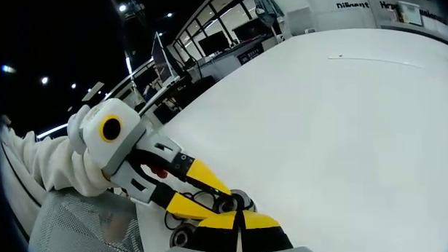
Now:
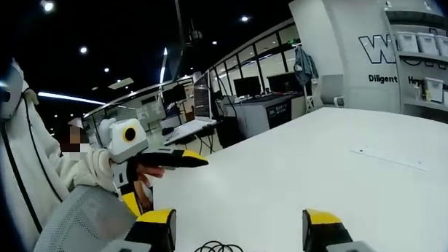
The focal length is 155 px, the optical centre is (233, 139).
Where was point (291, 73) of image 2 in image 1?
[255, 19]
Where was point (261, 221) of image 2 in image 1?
[234, 151]
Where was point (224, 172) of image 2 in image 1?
[194, 119]
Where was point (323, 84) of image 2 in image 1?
[290, 20]
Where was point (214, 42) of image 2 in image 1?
[169, 14]
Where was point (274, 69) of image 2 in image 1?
[238, 20]
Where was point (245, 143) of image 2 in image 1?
[215, 87]
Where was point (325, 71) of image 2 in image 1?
[289, 7]
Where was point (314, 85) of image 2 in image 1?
[281, 23]
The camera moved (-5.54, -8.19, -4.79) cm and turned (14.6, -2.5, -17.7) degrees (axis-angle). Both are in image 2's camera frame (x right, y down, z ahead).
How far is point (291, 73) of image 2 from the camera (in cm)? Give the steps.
Same point in image 1: (255, 19)
Lens distortion: too large to triangulate
Depth by eye ~ 277.3 cm
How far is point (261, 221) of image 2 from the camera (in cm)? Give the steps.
Same point in image 1: (234, 151)
Lens distortion: too large to triangulate
Depth by eye ~ 26.5 cm
